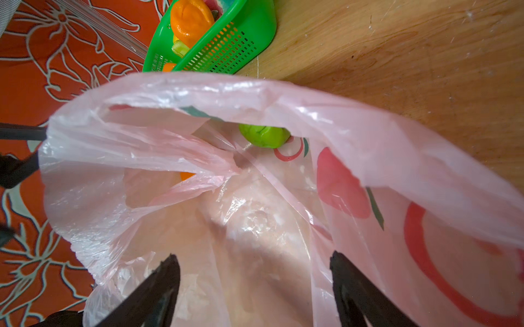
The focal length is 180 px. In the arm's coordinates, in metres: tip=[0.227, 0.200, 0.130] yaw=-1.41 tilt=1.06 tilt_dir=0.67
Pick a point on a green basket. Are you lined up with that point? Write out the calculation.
Green basket: at (241, 34)
Spot straight below the gripper: (333, 252)
Offset right in the image ≈ -0.070 m
Offset up in the image ≈ 0.286 m
Image right, in the arm's axes = (cos(yaw), sin(yaw)) = (cos(-1.41), sin(-1.41)) = (0.160, -0.987)
Image up, in the arm's axes = (-sin(yaw), cos(yaw)) = (0.987, 0.160)
Move = offset right × image right + offset up × image up = -0.070 × (0.160, -0.987) + 0.286 × (0.987, 0.160) = (0.271, 0.115) m
New position = tip + move = (0.227, 0.200) + (0.271, 0.115) = (0.498, 0.315) m
Length of the move = √(0.271² + 0.115²) = 0.294 m
Lined up (within 0.02 m)? 0.294 ≥ 0.02, so no
